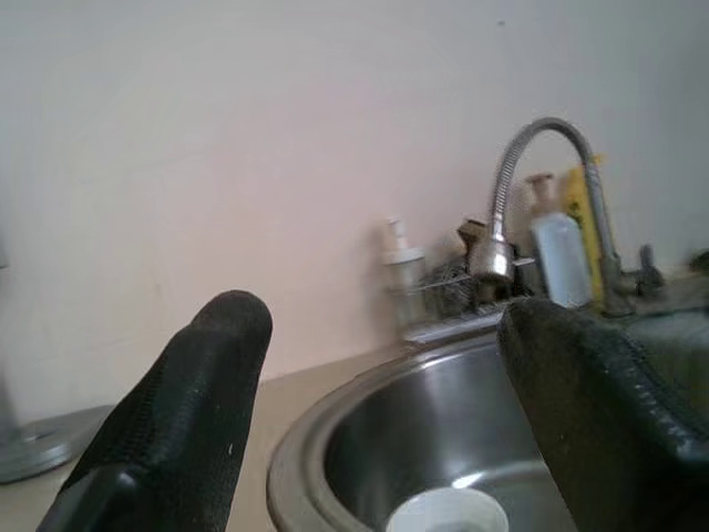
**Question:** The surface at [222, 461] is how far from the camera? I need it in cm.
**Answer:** 7.0 centimetres from the camera.

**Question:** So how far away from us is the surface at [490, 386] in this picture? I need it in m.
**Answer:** Looks like 0.564 metres.

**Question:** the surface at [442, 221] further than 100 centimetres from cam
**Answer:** no

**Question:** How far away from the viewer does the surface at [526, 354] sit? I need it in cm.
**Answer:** The camera is 9.1 centimetres from the surface at [526, 354].

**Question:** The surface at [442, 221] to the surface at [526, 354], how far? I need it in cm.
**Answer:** I'd say 60.3 centimetres.

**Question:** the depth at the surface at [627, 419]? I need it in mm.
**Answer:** It's 61 millimetres away.

